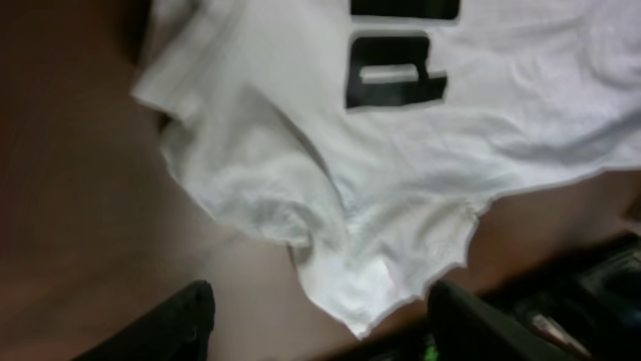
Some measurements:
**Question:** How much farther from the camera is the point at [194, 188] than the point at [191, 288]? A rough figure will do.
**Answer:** 5 inches

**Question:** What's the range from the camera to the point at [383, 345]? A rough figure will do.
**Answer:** 15 inches

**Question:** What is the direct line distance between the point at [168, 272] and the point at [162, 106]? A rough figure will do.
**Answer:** 5 inches

